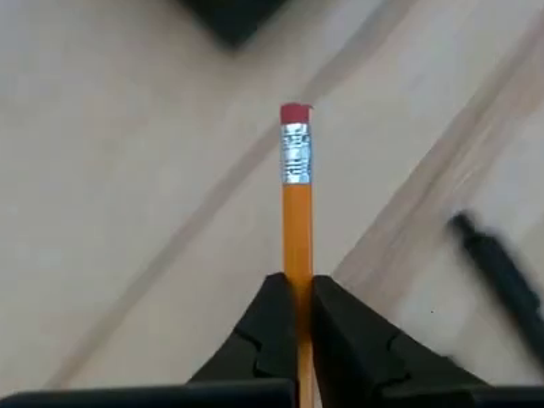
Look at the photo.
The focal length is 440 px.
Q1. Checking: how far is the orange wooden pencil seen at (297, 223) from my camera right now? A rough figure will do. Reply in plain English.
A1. Approximately 100mm.

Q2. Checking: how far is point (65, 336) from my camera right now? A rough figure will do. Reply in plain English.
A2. Approximately 135mm.

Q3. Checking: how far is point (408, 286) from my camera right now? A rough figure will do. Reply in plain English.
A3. Approximately 155mm.

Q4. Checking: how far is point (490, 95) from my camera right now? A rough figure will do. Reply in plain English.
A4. Approximately 169mm.

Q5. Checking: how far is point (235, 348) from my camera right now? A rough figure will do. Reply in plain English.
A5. Approximately 69mm.

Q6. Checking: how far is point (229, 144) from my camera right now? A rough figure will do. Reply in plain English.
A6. Approximately 151mm.

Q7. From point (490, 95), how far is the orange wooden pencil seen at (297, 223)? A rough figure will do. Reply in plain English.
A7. The distance is about 113mm.

